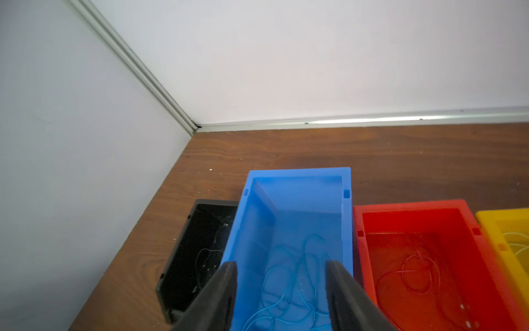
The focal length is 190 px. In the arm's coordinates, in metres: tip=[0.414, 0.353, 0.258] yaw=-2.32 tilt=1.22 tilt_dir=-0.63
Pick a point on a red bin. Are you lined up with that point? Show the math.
Red bin: at (412, 205)
Going straight down, the gripper lands at: (325, 320)
Error right in the picture ≈ 0.134 m
Error up in the picture ≈ 0.100 m
Picture right, in the arm's axes = (cos(yaw), sin(yaw)) = (cos(-2.32), sin(-2.32)) = (-0.681, -0.732)
Picture up, in the arm's axes = (-sin(yaw), cos(yaw)) = (0.732, -0.681)
Move = error right × picture right + error up × picture up = 0.134 × (-0.681, -0.732) + 0.100 × (0.732, -0.681) = (-0.018, -0.166) m
New position = tip + move = (0.414, 0.353) + (-0.018, -0.166) = (0.396, 0.187) m
Distance to move = √((-0.018)² + (-0.166)²) = 0.167 m
Lined up (within 0.02 m)? 0.167 ≥ 0.02, so no
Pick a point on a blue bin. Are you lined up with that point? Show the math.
Blue bin: at (299, 171)
Going straight down, the gripper lands at: (325, 320)
Error right in the picture ≈ 0.003 m
Error up in the picture ≈ 0.153 m
Picture right, in the arm's axes = (cos(yaw), sin(yaw)) = (cos(-2.32), sin(-2.32)) = (-0.681, -0.732)
Picture up, in the arm's axes = (-sin(yaw), cos(yaw)) = (0.732, -0.681)
Move = error right × picture right + error up × picture up = 0.003 × (-0.681, -0.732) + 0.153 × (0.732, -0.681) = (0.110, -0.106) m
New position = tip + move = (0.414, 0.353) + (0.110, -0.106) = (0.524, 0.247) m
Distance to move = √(0.110² + (-0.106)²) = 0.153 m
Lined up (within 0.02 m)? 0.153 ≥ 0.02, so no
